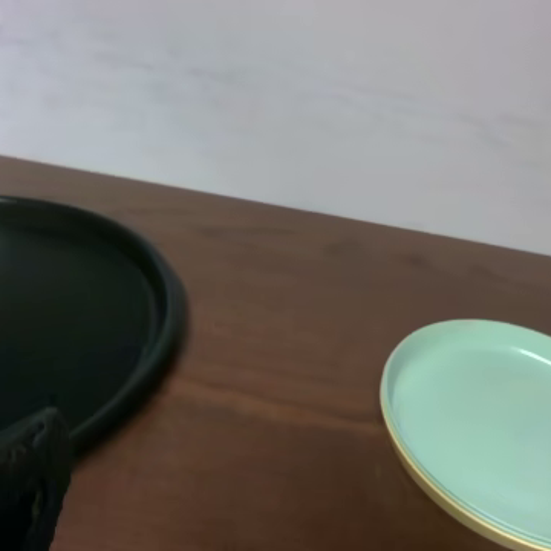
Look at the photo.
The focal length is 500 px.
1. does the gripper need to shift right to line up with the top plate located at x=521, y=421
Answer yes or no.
yes
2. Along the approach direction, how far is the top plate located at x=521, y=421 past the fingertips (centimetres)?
about 20.3 centimetres
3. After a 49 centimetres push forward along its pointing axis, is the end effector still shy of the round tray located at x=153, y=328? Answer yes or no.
no
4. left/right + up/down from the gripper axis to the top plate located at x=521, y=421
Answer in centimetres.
14.8 centimetres right / 16.8 centimetres down
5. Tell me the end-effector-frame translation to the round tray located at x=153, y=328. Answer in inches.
4.7 inches left / 4.8 inches down / 9.9 inches forward
